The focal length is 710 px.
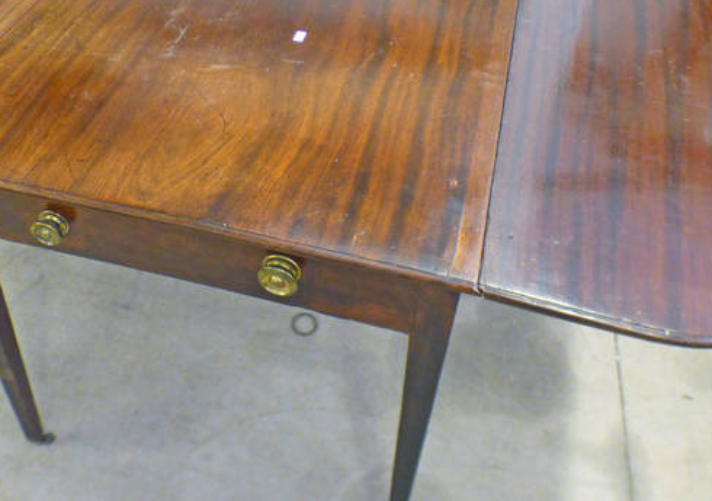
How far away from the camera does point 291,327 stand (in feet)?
5.06

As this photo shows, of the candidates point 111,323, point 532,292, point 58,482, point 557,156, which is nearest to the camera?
point 532,292

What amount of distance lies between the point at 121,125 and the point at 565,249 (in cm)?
52

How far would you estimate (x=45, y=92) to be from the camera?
86 centimetres

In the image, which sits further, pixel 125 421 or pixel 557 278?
pixel 125 421

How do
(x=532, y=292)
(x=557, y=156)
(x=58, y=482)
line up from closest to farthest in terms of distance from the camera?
(x=532, y=292) < (x=557, y=156) < (x=58, y=482)

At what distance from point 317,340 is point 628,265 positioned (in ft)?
2.92

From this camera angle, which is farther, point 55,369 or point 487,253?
point 55,369

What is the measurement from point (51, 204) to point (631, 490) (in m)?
1.11

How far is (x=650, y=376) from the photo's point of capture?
153 centimetres

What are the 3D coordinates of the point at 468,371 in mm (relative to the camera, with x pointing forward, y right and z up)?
(1499, 224, -243)

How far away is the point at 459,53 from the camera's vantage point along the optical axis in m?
0.97

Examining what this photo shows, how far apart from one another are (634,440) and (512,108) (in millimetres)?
813

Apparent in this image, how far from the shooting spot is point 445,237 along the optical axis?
2.41 feet

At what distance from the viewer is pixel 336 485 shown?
131 cm

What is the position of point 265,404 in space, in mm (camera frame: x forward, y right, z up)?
(1409, -182, -303)

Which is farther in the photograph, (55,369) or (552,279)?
(55,369)

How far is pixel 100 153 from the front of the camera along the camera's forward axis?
0.79 meters

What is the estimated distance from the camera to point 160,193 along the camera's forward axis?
0.75 metres

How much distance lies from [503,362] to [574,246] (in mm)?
820

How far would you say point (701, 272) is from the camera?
73 cm

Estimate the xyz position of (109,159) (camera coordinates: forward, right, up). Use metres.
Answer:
(0.78, -0.28, 0.10)

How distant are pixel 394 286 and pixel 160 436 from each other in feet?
2.46
